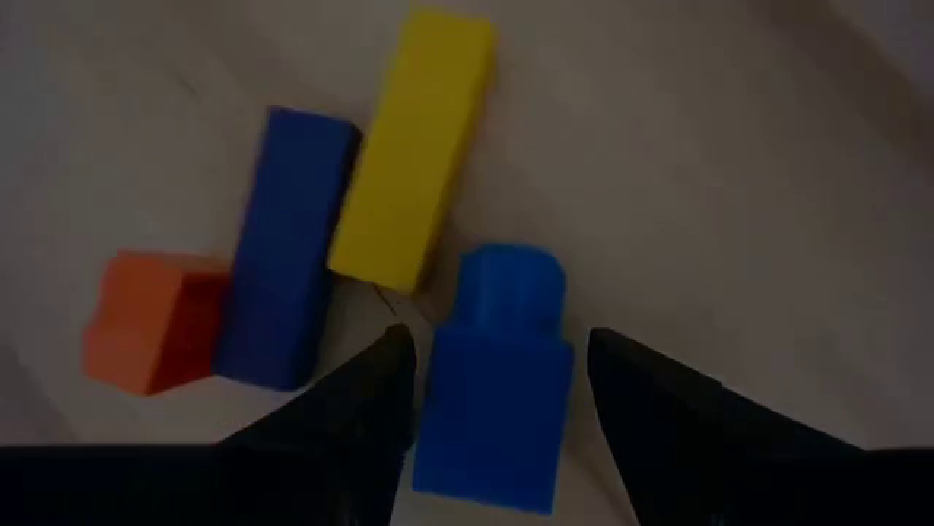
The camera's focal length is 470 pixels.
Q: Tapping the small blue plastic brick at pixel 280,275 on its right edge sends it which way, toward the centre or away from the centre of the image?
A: Away from the centre.
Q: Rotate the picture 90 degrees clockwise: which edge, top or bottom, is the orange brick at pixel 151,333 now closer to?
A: Top.
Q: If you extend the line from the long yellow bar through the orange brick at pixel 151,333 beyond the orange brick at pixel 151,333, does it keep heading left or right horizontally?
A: Left.
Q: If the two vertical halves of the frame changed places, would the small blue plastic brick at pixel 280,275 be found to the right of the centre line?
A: Yes.
